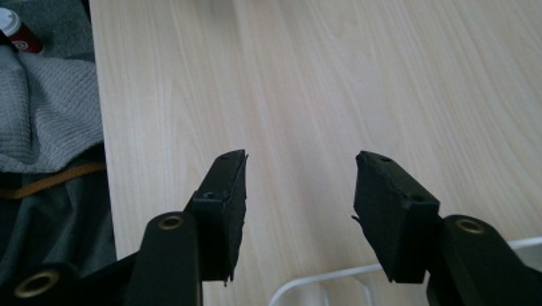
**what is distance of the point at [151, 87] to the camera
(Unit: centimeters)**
Roughly 27.0cm.

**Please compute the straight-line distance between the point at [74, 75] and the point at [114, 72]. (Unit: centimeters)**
Roughly 13.7cm.

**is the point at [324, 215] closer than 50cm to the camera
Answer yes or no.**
Yes.

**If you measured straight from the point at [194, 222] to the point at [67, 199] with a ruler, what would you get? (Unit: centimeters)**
Roughly 32.0cm.

